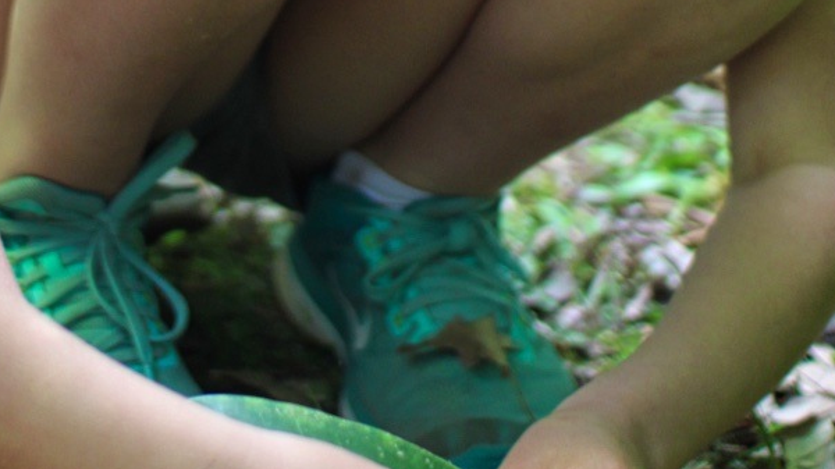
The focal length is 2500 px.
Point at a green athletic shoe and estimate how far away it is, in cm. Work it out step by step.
Pixel: (425, 320)
Opposite edges: (311, 196), (521, 430)
Apparent size = sqrt((521 - 311)^2 + (430 - 196)^2) = 314 px
Actual size: about 15.1 cm
Depth = focal length * actual size / apparent size = 2500 * 15.1 / 314 = 120.2 cm
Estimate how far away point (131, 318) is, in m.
1.14
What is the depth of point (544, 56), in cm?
114.5
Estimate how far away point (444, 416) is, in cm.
114.6
